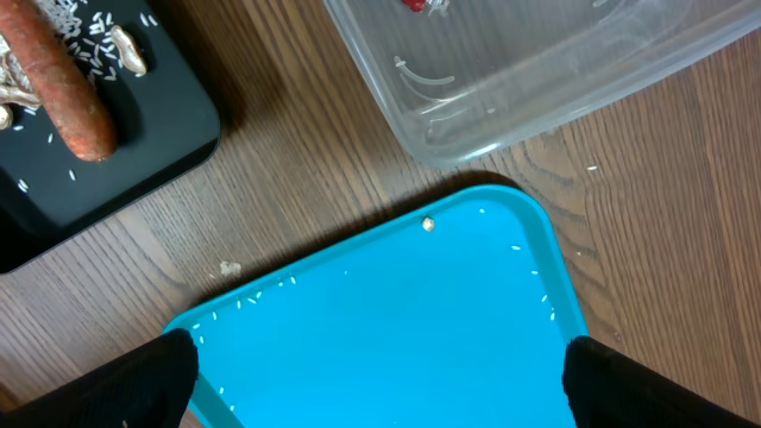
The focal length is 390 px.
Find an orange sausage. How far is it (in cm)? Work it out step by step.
Location: (75, 108)
Edges: (35, 90), (74, 66)
Span in pixels = √((74 - 35)² + (90 - 66)²) = 46 px
Real span ≈ 2.4 cm
Distance = focal length · real span / span in pixels = 390 · 2.4 / 46 = 20.3 cm
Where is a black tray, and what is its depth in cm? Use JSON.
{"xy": [159, 105], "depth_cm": 23.8}
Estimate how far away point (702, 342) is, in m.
0.318
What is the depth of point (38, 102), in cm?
23.0
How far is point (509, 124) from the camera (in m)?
0.245
